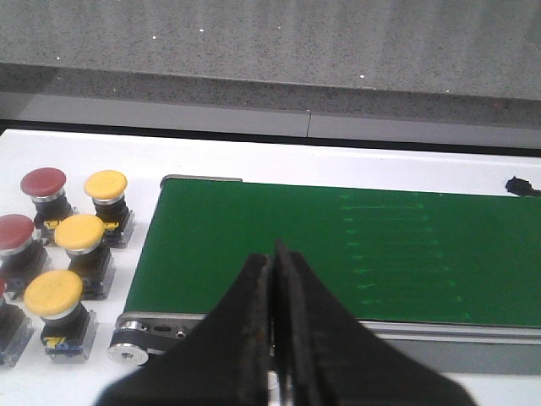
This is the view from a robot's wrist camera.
Estimate the camera's range to the point at (226,241). Give it in metres.
Roughly 0.358 meters
Estimate the camera's range to the point at (219,55). Give it in metres.
Roughly 0.575 meters
Estimate the camera's range to the point at (458,153). Give it in metres.
Roughly 0.603 meters
Estimate the camera's range to the point at (421,353). Give it in metres.
Roughly 0.336 meters
Estimate the camera's range to the point at (390,353). Give it in metres.
Roughly 0.065 meters
Estimate the camera's range to the point at (347,123). Give it in metres.
Roughly 0.578 meters
